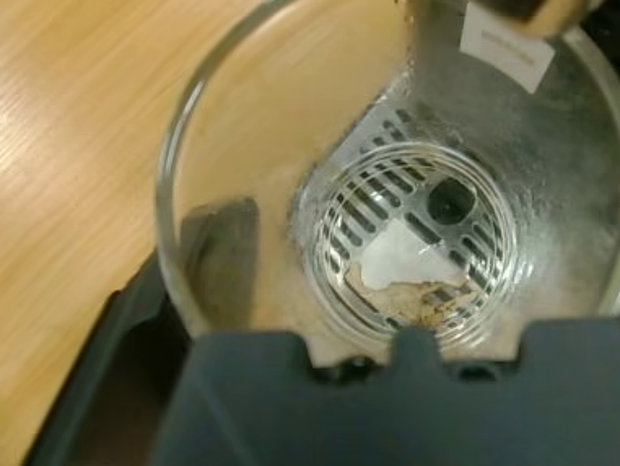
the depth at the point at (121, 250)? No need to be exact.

0.19 metres

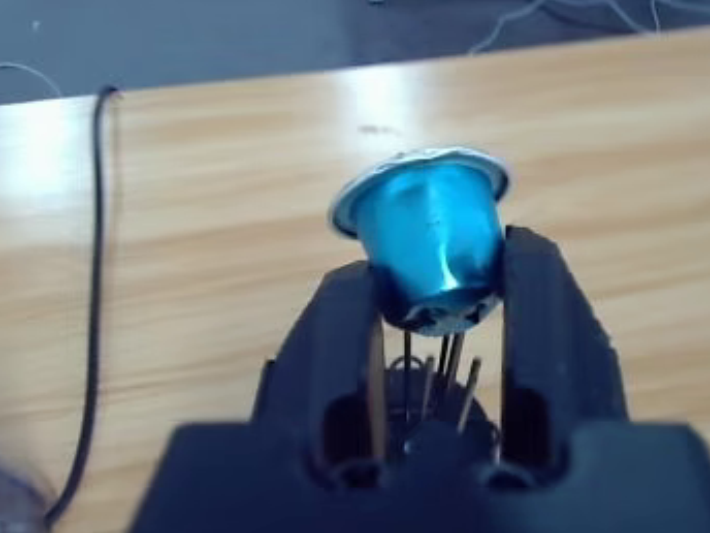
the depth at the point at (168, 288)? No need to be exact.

0.47 metres

